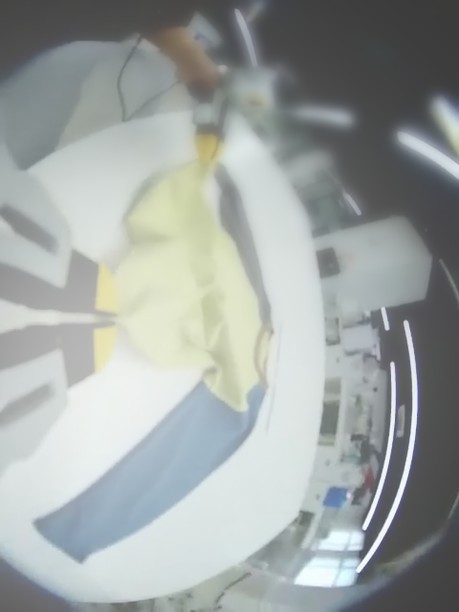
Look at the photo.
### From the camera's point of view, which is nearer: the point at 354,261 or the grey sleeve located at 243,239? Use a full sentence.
Of the point at 354,261 and the grey sleeve located at 243,239, the camera is closer to the grey sleeve located at 243,239.

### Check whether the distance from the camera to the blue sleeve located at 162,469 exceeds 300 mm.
No.

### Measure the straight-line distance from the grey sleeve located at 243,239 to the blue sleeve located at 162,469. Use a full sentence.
distance from the grey sleeve located at 243,239 to the blue sleeve located at 162,469 is roughly 435 mm

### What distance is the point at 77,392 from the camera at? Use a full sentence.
The distance from the camera to the point at 77,392 is 140 mm.

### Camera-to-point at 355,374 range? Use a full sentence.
The camera is separated from the point at 355,374 by 1808 mm.

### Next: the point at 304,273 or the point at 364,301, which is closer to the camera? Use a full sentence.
Between the point at 304,273 and the point at 364,301, the one that comes first in depth is the point at 304,273.

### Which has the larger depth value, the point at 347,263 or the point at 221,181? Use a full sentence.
Checking the point at 347,263 against the point at 221,181, the farther from the camera turns out to be the point at 347,263.

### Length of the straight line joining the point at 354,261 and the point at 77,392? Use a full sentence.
The distance of the point at 354,261 from the point at 77,392 is about 3076 mm.

